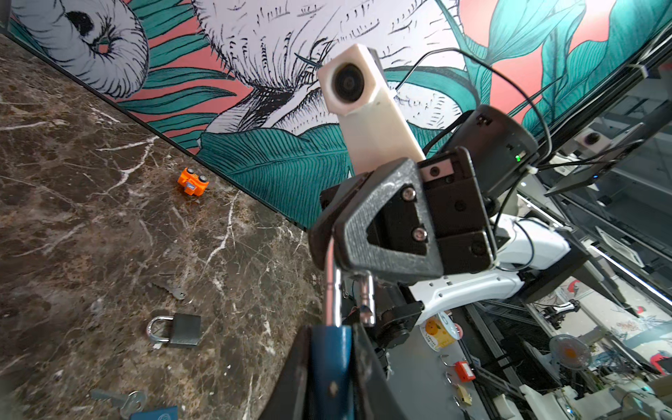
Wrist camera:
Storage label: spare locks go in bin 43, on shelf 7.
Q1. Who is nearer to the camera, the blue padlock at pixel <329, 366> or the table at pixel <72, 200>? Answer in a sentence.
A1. The blue padlock sits closer.

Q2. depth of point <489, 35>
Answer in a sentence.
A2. Point <489, 35> sits about 18.3 inches away.

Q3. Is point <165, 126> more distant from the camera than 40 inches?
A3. no

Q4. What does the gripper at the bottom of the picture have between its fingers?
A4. It is holding a blue object with a silver metal rod sticking out of it, which looks like a padlock.

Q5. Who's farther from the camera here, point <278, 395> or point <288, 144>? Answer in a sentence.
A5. Point <288, 144> is further.

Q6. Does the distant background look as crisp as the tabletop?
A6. No, it's a bit softer

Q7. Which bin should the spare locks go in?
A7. Bin 43

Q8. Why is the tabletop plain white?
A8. It isn't; the tabletop is dark brown with pale, marble-like veins.

